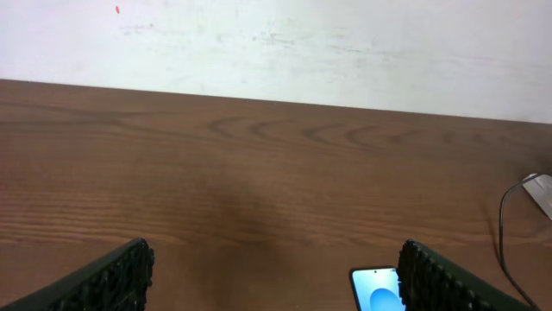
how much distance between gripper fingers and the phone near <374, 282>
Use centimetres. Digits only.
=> 35.1
